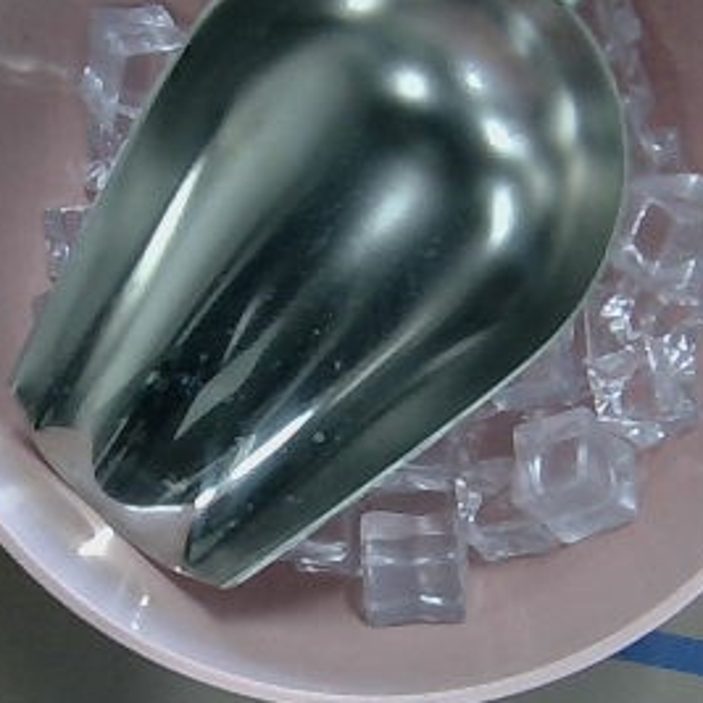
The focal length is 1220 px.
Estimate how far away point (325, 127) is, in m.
0.253
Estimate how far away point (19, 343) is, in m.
0.292
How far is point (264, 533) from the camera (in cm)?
28.0
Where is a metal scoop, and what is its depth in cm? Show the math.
Pixel: (351, 219)
Endpoints: (175, 65), (575, 305)
Size in the image = sqrt((575 - 175)**2 + (305 - 65)**2) = 466 px
Physical size ~ 9.7 cm
Distance = focal length * physical size / size in the image = 1220 * 9.7 / 466 = 25.4 cm
